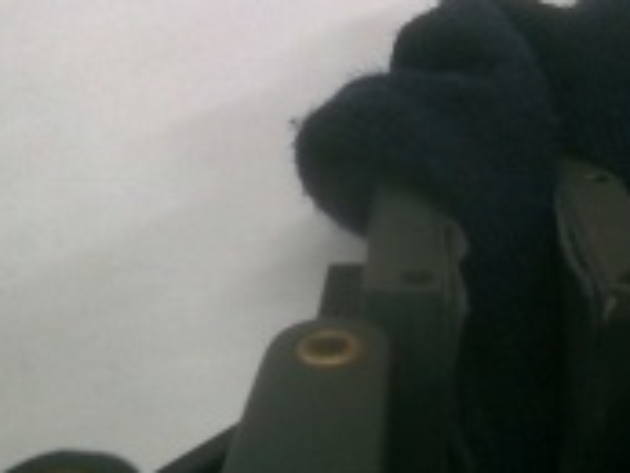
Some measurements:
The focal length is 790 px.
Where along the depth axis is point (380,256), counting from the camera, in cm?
8.3 centimeters.
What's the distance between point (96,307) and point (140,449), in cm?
2.2 centimeters.
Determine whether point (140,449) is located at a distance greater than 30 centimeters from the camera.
No.
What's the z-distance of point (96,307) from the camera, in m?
0.122 meters.
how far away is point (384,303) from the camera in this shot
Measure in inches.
3.1 inches.
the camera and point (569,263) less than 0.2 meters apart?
Yes.
